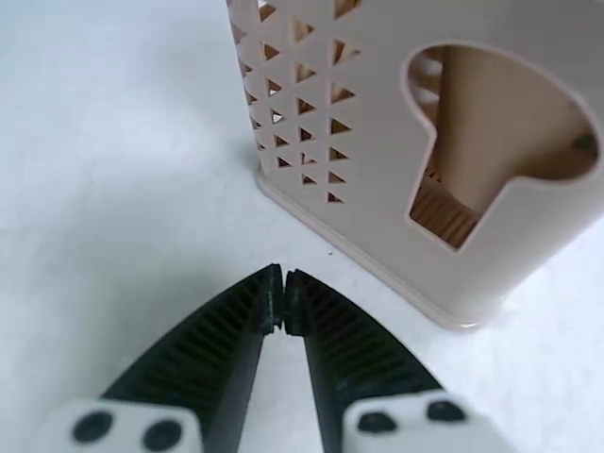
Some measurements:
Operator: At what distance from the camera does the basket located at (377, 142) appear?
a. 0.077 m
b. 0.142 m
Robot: b. 0.142 m
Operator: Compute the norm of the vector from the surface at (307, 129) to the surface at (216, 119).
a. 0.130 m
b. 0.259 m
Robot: a. 0.130 m
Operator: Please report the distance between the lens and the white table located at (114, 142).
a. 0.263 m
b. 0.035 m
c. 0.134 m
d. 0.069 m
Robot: a. 0.263 m
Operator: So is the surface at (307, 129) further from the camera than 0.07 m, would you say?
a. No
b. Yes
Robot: b. Yes
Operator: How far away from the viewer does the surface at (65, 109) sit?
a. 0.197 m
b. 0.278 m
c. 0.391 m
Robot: b. 0.278 m
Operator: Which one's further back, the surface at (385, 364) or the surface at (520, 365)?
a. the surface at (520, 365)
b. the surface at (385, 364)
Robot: a. the surface at (520, 365)
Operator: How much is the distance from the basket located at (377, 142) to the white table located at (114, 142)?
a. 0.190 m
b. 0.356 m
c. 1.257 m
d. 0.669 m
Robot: a. 0.190 m
